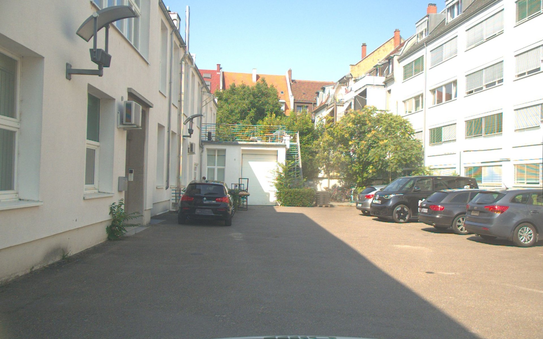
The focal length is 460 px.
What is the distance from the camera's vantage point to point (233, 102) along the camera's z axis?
204 ft

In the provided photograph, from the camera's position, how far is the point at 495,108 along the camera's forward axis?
28.7 meters

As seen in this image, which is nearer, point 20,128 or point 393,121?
point 20,128

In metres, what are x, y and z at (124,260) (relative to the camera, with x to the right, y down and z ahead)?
(-2.68, 1.58, 8.09)

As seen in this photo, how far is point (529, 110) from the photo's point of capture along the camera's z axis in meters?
25.8

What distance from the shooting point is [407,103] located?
41768 mm

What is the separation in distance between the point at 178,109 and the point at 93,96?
12133mm

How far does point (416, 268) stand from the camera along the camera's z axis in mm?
8542

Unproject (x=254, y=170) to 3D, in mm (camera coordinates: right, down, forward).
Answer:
(-1465, 217, 31457)

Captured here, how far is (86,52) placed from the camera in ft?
28.3

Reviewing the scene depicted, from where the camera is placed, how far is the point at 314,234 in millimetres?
13147

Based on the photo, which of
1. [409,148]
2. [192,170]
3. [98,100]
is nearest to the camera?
[98,100]

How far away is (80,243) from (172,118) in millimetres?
12351

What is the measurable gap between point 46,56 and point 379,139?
31.7 metres

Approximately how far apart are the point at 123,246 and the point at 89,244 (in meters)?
0.71

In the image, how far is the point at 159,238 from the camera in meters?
11.2

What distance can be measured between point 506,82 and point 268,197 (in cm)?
1645

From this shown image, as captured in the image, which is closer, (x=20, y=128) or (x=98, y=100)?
(x=20, y=128)

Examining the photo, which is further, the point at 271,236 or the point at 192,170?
the point at 192,170

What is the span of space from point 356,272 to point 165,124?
13050 mm

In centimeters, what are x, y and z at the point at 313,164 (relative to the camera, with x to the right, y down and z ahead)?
(340, -22, 4175)

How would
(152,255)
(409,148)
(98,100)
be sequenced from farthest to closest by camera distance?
(409,148), (98,100), (152,255)

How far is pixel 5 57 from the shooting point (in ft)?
22.8
